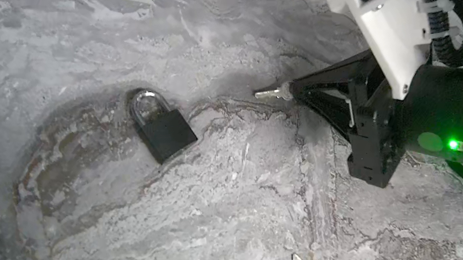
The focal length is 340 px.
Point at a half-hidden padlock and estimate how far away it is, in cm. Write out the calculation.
Location: (167, 134)
Edges: (138, 90), (178, 151)
Apparent size = sqrt((178 - 138)**2 + (151 - 90)**2) = 73 px
Real size ~ 5.4 cm
Distance = focal length * real size / apparent size = 340 * 5.4 / 73 = 25.2 cm
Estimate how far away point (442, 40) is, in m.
0.20
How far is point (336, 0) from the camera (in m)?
0.21
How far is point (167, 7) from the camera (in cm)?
29.3
